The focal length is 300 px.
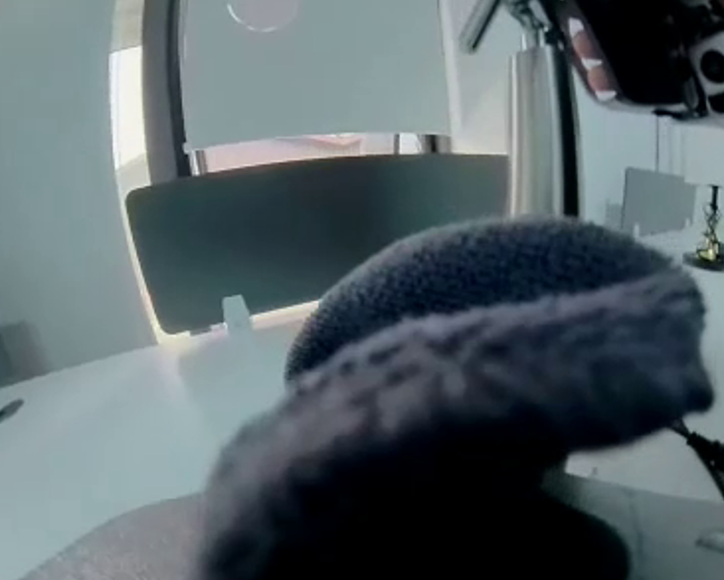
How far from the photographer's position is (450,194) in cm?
56.0

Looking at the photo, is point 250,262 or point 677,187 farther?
point 677,187

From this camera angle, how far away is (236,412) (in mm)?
304

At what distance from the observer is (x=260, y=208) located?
47.7 centimetres

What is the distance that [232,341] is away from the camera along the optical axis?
0.479 m

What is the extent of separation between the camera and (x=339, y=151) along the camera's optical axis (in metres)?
0.807

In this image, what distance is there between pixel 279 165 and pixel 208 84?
406 millimetres

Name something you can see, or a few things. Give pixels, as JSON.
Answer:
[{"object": "dark cloth", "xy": [469, 398]}]

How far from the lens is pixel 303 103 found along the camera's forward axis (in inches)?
27.33

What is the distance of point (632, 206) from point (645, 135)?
56.2 centimetres

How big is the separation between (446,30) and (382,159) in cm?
64.5

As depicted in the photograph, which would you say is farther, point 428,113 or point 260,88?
point 428,113

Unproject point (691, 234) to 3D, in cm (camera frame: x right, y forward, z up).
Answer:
(128.5, 74.0, 24.9)

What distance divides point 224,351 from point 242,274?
0.126 metres

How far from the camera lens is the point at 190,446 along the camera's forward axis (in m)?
0.261

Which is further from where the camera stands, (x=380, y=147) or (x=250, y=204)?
(x=380, y=147)

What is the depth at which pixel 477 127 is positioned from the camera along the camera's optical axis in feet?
2.661

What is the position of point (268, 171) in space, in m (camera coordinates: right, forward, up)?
(-0.153, 0.466, 0.187)
